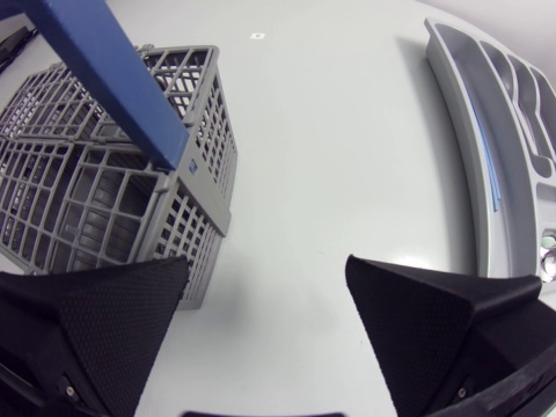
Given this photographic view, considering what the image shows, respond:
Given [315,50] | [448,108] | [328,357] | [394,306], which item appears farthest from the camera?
[315,50]

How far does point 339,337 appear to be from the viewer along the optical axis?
18.4cm

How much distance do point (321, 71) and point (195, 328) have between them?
29.7cm

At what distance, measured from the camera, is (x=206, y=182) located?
0.449ft

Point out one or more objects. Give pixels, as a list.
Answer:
- spoon (554, 257)
- organizer (524, 151)
- basket (95, 185)

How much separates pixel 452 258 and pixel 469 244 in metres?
0.028

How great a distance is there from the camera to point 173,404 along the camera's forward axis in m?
0.162

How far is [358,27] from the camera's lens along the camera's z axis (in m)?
0.317

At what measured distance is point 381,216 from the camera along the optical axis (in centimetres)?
21.7

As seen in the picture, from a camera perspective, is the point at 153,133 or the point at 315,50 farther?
the point at 315,50

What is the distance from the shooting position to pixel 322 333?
0.610ft

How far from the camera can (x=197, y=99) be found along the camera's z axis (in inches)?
4.47

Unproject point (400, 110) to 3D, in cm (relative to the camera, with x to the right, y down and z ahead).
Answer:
(13.7, -10.7, 25.7)

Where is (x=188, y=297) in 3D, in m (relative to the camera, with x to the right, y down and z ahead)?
(-0.053, 0.053, 0.144)

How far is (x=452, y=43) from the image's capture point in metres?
0.269

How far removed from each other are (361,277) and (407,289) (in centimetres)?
2.9

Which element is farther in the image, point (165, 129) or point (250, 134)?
point (250, 134)

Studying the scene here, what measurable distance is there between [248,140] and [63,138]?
170mm
